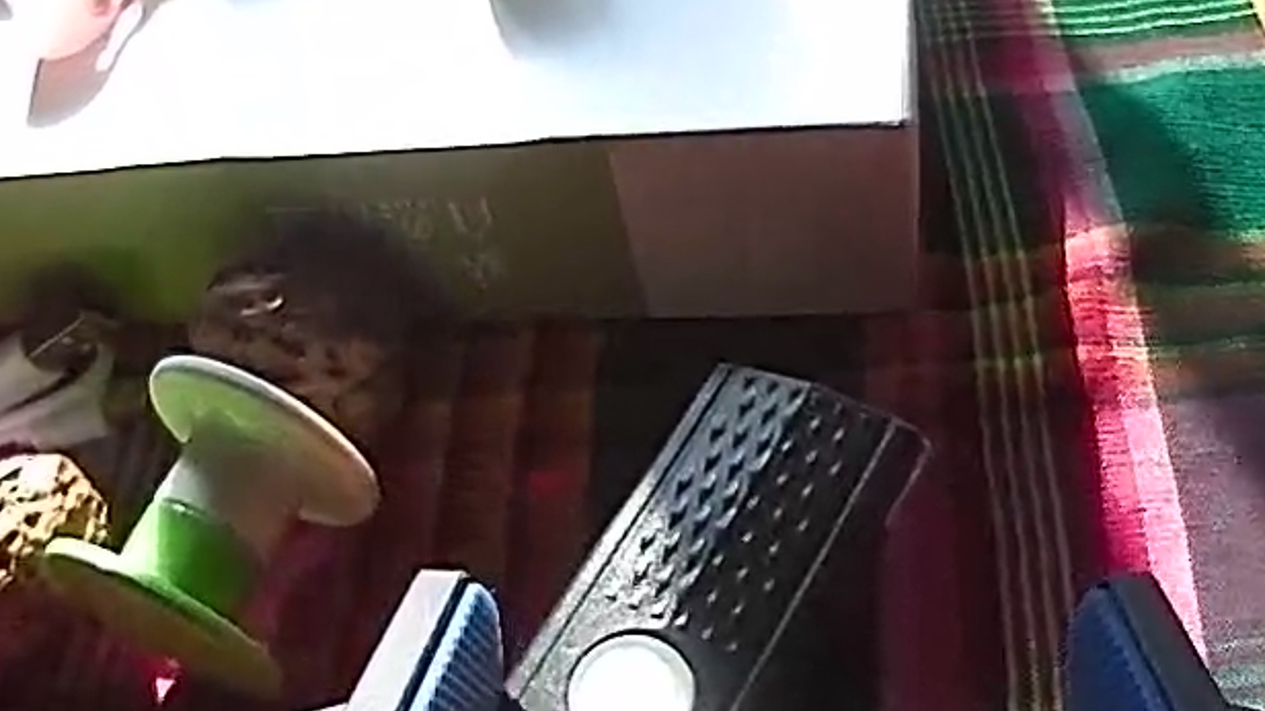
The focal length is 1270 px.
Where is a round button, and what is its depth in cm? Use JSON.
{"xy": [629, 697], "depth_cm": 12.0}
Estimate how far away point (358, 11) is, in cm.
23.6
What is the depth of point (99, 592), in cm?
12.8
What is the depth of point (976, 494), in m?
0.156
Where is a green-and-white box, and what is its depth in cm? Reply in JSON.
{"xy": [424, 77], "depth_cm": 22.1}
